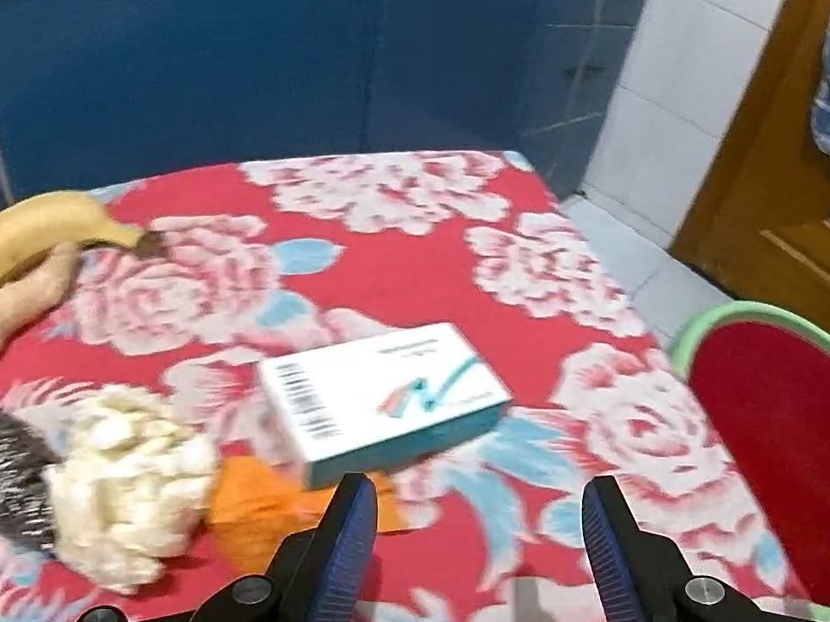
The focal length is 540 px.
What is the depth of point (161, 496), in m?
0.144
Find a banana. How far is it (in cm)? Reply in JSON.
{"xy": [35, 223], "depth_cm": 21.9}
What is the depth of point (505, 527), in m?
0.200
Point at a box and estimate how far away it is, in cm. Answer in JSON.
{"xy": [388, 399], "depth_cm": 19.5}
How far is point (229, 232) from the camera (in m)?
0.280
